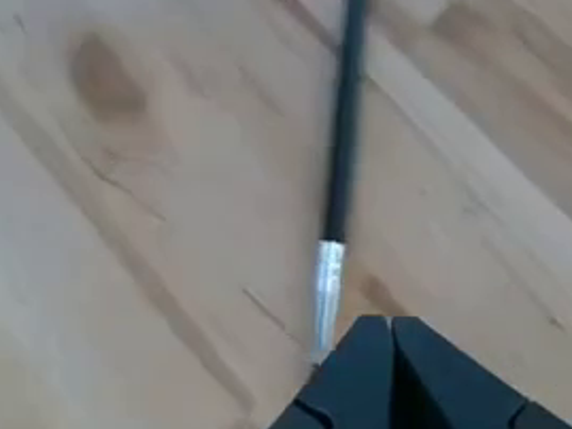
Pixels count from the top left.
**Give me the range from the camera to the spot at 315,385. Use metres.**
0.079m

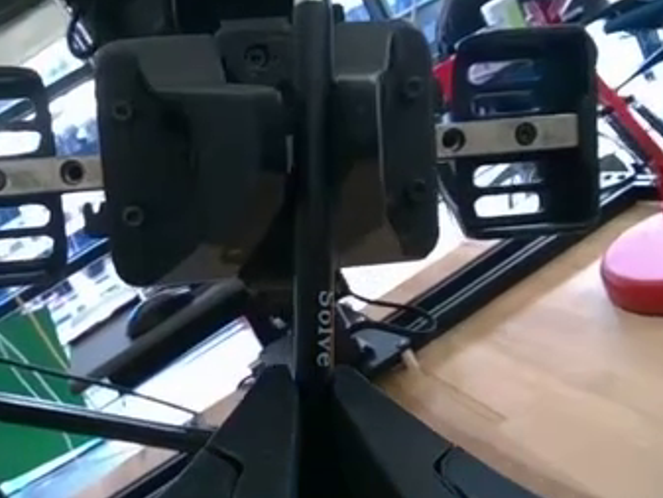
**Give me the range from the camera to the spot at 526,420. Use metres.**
0.480m

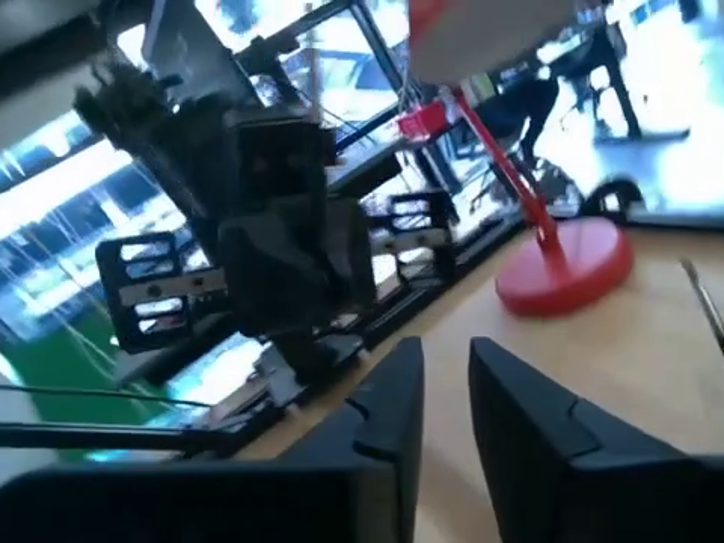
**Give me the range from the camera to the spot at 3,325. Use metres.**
3.007m

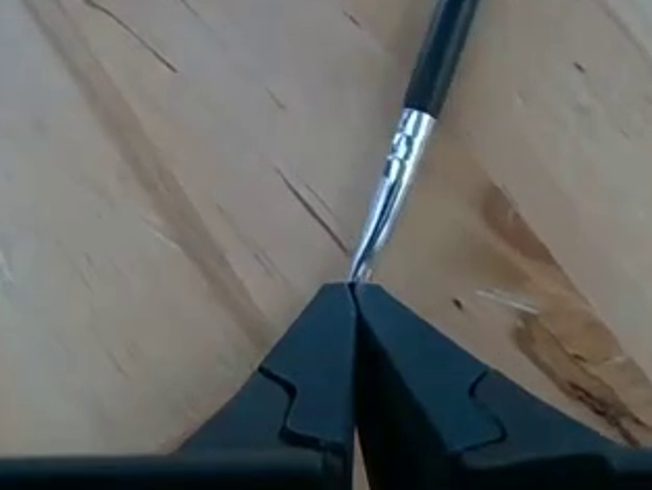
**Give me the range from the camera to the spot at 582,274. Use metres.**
0.107m

